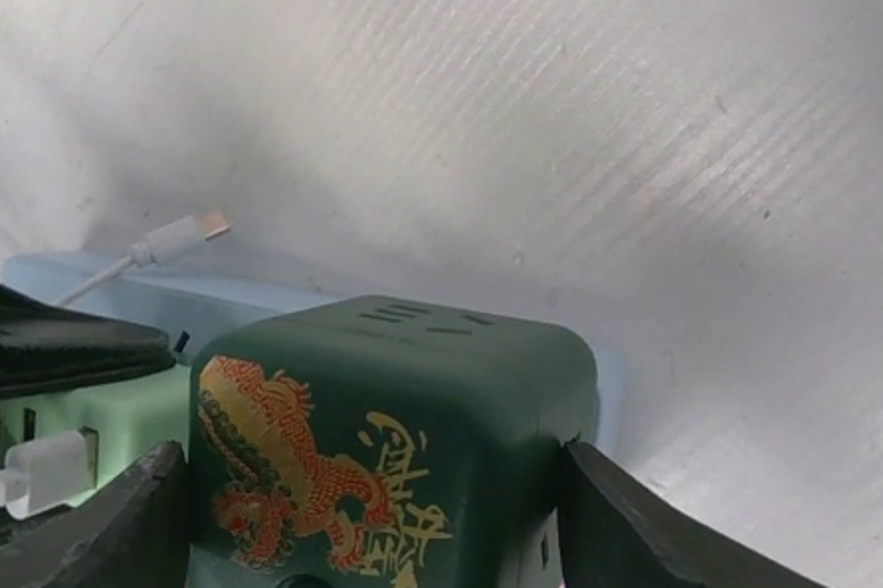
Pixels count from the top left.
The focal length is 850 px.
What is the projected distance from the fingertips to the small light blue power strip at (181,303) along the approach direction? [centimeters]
Approx. 6.8 cm.
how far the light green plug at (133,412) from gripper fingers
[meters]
Approx. 0.049 m.
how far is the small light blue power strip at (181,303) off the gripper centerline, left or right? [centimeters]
Left by 5.1 cm.
